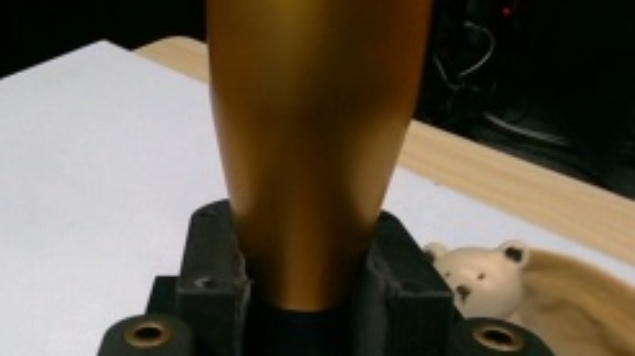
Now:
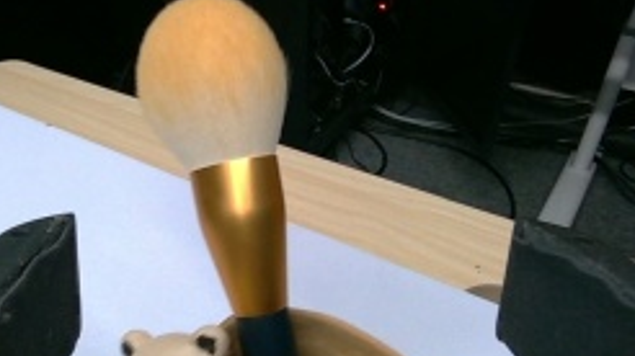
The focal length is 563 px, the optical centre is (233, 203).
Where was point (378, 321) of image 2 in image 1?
hidden
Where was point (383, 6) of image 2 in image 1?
[507, 11]
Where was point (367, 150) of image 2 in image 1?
hidden
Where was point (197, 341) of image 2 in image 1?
[505, 251]
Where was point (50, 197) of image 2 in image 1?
hidden
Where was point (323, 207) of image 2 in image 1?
[495, 190]
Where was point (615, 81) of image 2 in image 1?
out of view
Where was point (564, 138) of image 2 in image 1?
out of view
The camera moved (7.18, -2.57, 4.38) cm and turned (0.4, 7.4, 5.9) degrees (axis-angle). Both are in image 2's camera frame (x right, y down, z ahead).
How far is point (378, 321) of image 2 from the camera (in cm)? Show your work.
Match in image 1: hidden, so can't triangulate
Depth ≈ 27.3 cm
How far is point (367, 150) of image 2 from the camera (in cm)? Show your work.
Match in image 1: hidden, so can't triangulate
Depth ≈ 165.3 cm
